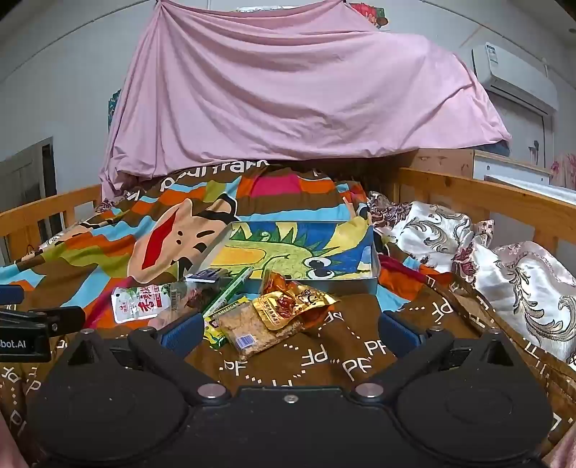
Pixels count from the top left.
> The gold foil pouch at 288,304 and pixel 422,175: which is further from the camera?
pixel 422,175
> What distance separates pixel 168,278 from the camera? (Unit: inches)
19.4 inches
> When you look at this picture and think about how far things are from the camera, which would you say is nearer, pixel 220,136 or pixel 72,293?
pixel 72,293
> I'd like the distance from the camera to pixel 336,276. (Unit: inches)
19.3 inches
> What's the camera's distance to pixel 209,31? (Unit: inches)
32.2 inches
> Is pixel 233,147 in excess of 19 inches from the lens? Yes or no?
yes
